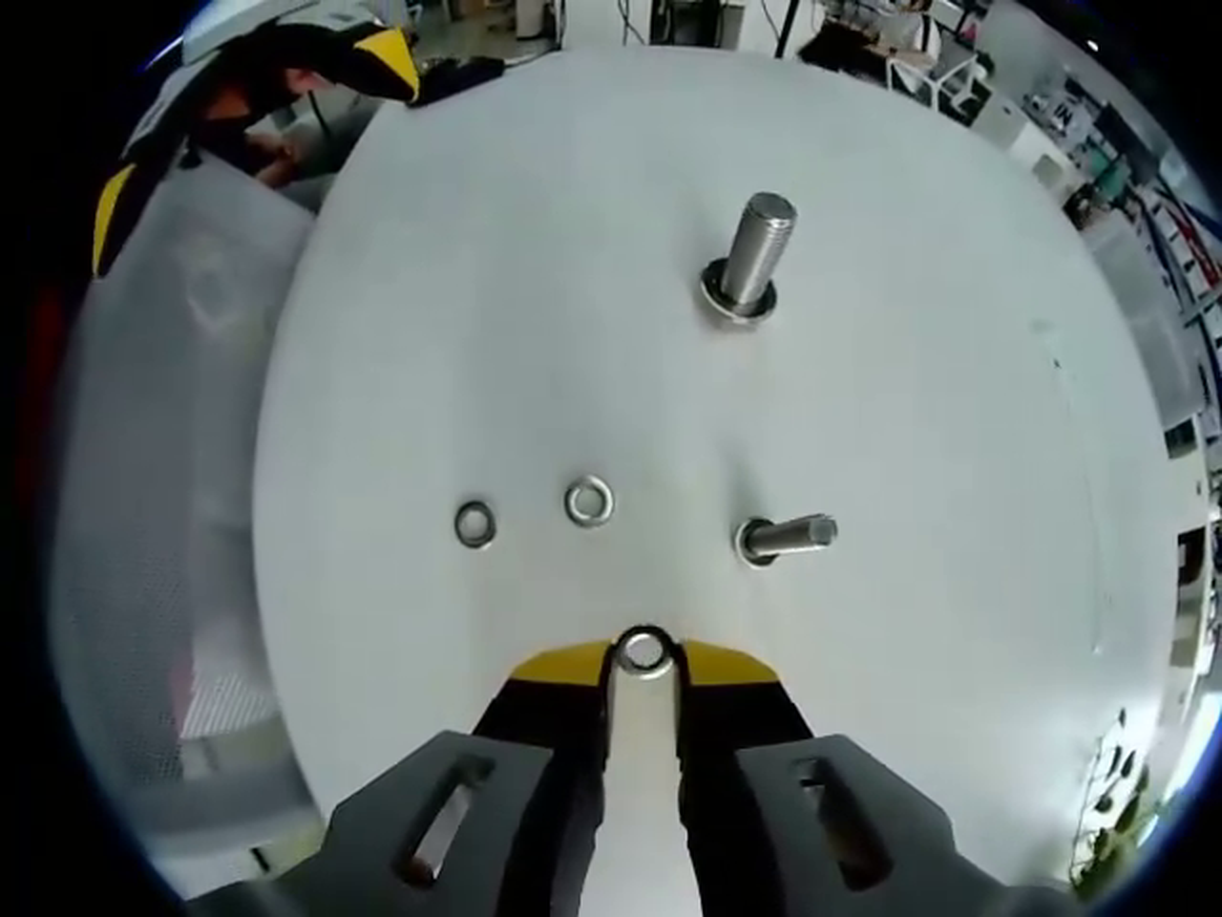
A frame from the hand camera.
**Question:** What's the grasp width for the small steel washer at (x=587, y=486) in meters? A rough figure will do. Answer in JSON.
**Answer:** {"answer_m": 0.02}

